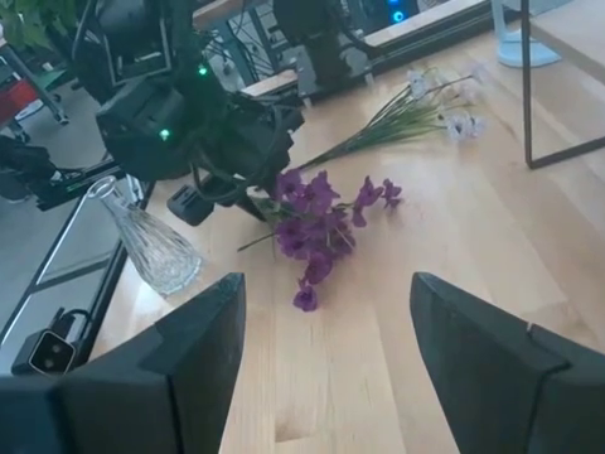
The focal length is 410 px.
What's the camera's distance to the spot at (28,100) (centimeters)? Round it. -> Approximately 384 cm.
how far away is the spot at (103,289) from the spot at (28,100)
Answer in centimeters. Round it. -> 429 cm or so.
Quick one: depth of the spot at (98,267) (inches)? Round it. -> 83 in from the camera.
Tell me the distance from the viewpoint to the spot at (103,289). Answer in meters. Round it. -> It's roughly 0.53 m from the lens.
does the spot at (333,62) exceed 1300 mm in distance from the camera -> no
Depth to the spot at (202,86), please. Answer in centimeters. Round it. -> It's about 36 cm away.
